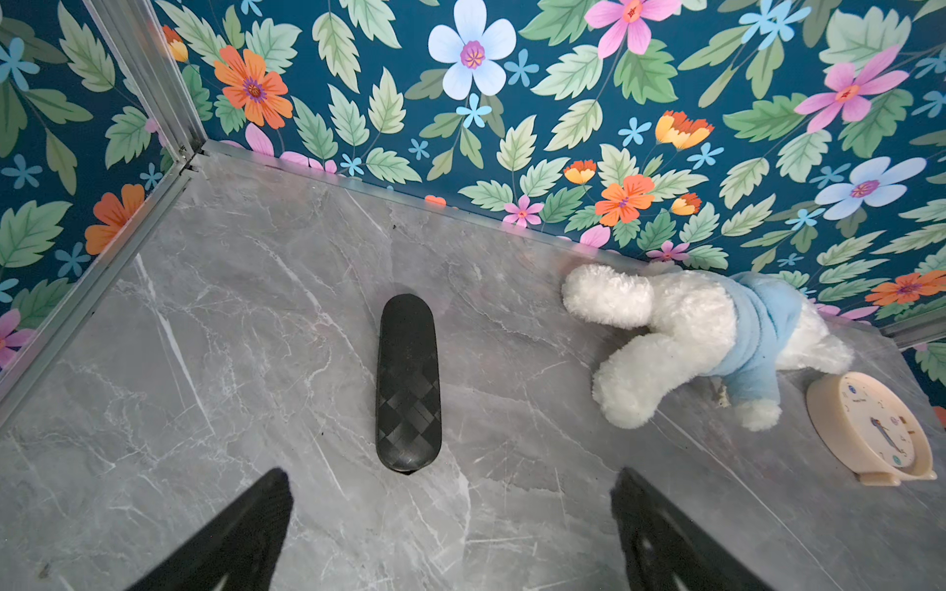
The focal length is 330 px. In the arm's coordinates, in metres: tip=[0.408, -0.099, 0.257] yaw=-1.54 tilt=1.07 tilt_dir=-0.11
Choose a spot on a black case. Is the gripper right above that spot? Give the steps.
Black case: pixel (408, 384)
Where the gripper would land: (391, 514)
Gap right in the image ≈ 0.003 m
Gap up in the image ≈ 0.098 m
Image right, in the arm's axes = (cos(yaw), sin(yaw)) = (cos(-1.54), sin(-1.54)) = (0.031, -1.000)
Image up, in the arm's axes = (-sin(yaw), cos(yaw)) = (1.000, 0.031)
Move = gap right × image right + gap up × image up = 0.003 × (0.031, -1.000) + 0.098 × (1.000, 0.031) = (0.098, 0.000) m
Goal = tip + move = (0.408, -0.099) + (0.098, 0.000) = (0.506, -0.099) m
Length of the move = √(0.098² + 0.000²) = 0.098 m
Lined up (within 0.02 m)? 0.098 ≥ 0.02, so no
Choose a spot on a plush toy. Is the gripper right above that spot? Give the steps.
Plush toy: pixel (706, 332)
Where the gripper would land: (391, 514)
Gap right in the image ≈ 0.308 m
Gap up in the image ≈ 0.152 m
Image right, in the arm's axes = (cos(yaw), sin(yaw)) = (cos(-1.54), sin(-1.54)) = (0.031, -1.000)
Image up, in the arm's axes = (-sin(yaw), cos(yaw)) = (1.000, 0.031)
Move = gap right × image right + gap up × image up = 0.308 × (0.031, -1.000) + 0.152 × (1.000, 0.031) = (0.162, -0.303) m
Goal = tip + move = (0.408, -0.099) + (0.162, -0.303) = (0.570, -0.402) m
Length of the move = √(0.162² + (-0.303)²) = 0.344 m
Lined up (within 0.02 m)? 0.344 ≥ 0.02, so no
